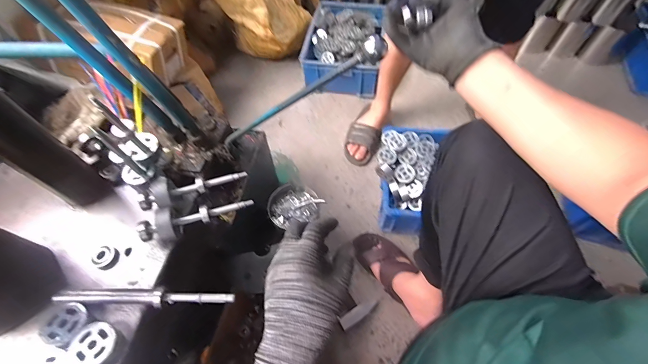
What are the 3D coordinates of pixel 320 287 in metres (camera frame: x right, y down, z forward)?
(-0.004, 0.107, 0.317)

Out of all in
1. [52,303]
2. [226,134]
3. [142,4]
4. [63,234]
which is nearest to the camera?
[52,303]

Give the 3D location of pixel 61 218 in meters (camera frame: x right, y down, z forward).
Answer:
(-0.429, 0.060, 0.510)

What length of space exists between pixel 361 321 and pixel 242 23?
1.11 metres

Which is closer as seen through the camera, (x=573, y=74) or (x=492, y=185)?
(x=492, y=185)

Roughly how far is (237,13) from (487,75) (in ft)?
3.34

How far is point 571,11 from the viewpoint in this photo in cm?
124.4

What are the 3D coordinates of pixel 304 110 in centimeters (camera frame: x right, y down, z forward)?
(-7.5, -27.8, 121.8)

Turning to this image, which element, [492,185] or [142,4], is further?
[142,4]

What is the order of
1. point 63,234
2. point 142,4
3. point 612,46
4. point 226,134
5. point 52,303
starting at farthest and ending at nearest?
point 612,46, point 142,4, point 226,134, point 63,234, point 52,303

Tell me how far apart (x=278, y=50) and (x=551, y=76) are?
1241 mm

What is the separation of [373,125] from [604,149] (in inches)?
29.77

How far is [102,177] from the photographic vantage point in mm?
526

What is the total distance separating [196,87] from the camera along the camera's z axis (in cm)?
106.6

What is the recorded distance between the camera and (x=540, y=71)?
4.737ft

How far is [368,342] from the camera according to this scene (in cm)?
80.2

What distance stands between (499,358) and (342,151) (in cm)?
88.7

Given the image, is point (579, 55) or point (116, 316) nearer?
point (116, 316)

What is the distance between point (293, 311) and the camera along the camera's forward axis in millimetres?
311

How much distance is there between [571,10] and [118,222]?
167.7 cm

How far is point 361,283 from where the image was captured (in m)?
0.88

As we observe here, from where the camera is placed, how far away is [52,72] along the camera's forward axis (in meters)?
0.93

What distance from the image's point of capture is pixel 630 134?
13.93 inches
